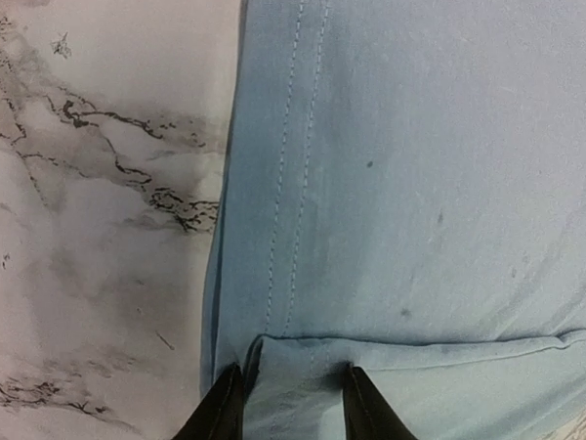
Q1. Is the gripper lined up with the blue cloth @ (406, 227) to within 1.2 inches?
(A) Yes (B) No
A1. (B) No

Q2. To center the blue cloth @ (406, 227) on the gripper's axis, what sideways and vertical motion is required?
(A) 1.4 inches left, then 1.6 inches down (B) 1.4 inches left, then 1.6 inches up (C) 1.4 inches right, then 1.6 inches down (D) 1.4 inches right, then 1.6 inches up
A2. (D) 1.4 inches right, then 1.6 inches up

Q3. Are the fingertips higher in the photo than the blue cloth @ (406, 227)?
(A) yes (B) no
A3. (B) no

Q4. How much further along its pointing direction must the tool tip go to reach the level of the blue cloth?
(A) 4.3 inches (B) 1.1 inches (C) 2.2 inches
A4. (B) 1.1 inches

